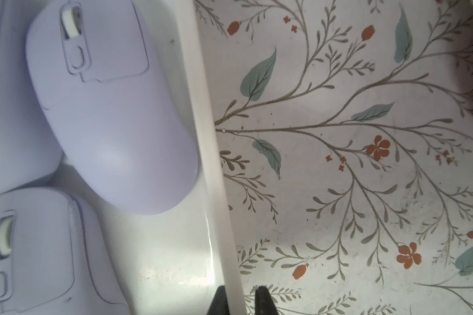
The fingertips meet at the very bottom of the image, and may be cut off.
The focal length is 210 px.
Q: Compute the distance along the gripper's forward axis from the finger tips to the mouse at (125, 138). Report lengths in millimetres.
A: 32
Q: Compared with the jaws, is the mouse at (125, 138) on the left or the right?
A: left
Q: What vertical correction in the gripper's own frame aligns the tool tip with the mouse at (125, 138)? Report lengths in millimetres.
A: 62 up
